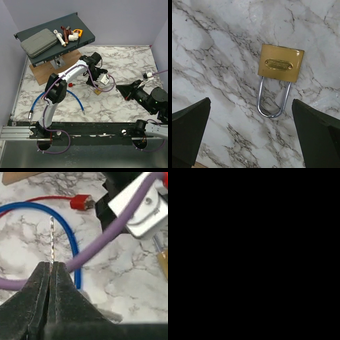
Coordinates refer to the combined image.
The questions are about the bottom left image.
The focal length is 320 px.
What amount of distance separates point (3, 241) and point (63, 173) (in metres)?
0.194

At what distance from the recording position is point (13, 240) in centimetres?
65.0

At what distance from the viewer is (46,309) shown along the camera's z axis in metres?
0.093

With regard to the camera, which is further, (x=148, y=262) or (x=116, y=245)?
(x=116, y=245)

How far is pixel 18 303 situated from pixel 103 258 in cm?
44.9

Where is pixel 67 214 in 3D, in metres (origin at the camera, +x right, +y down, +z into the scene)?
(-0.034, -0.083, 0.618)

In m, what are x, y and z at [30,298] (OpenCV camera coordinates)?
(-0.017, 0.013, 0.100)

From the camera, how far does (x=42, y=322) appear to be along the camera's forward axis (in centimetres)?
8.3

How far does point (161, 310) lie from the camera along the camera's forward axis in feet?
1.526

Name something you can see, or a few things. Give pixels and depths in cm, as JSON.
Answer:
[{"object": "thin silver-grey metal key", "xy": [51, 239], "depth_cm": 58.5}]

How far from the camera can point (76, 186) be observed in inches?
25.21

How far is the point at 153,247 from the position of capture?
511mm

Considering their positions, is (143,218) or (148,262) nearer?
(143,218)

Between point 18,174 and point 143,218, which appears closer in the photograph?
point 143,218

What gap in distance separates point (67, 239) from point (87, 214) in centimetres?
6.2

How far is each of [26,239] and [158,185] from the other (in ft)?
1.346

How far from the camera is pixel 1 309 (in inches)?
3.61

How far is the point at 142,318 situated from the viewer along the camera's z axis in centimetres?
47.2
